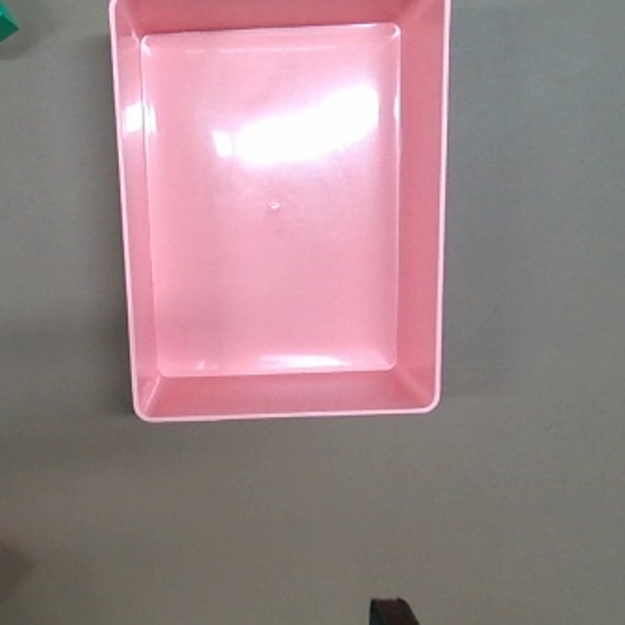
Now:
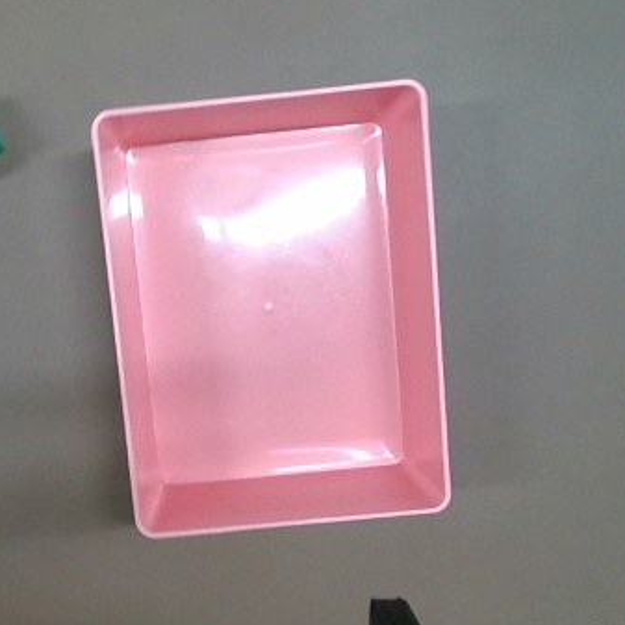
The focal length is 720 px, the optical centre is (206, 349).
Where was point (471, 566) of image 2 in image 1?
[453, 472]
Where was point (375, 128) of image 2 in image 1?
[395, 29]
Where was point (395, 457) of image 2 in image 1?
[388, 363]
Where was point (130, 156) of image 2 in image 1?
[145, 45]
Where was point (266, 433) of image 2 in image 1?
[264, 332]
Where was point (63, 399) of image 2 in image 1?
[67, 288]
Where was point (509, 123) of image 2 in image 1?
[531, 32]
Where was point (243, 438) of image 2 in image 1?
[242, 336]
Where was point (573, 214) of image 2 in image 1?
[586, 131]
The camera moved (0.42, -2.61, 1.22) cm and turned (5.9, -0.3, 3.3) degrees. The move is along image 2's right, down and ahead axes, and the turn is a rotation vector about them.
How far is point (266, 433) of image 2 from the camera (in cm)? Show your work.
In image 1: (264, 332)
Lens distortion: small
With the camera's turn undone = (264, 332) rotated by (-5.9, 0.3, -3.3) degrees = (269, 403)
Parallax in y = 403 - 433 = -30 px
Pixels from centre = 403 - 349 = 54 px
Depth = (focal length * move down - pixels from centre * move ahead) / parallax = (720 * (-2.61) - 54 * 1.22) / (-30) = (-1879.2 - 65.88) / (-30) = -1945.08 / (-30) = 64.8 cm
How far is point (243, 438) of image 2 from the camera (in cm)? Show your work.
In image 1: (242, 336)
Lens distortion: small
With the camera's turn undone = (242, 336) rotated by (-5.9, 0.3, -3.3) degrees = (247, 408)
Parallax in y = 408 - 438 = -30 px
Pixels from centre = 408 - 349 = 59 px
Depth = (focal length * move down - pixels from centre * move ahead) / parallax = (720 * (-2.61) - 59 * 1.22) / (-30) = (-1879.2 - 71.98) / (-30) = -1951.18 / (-30) = 65.0 cm
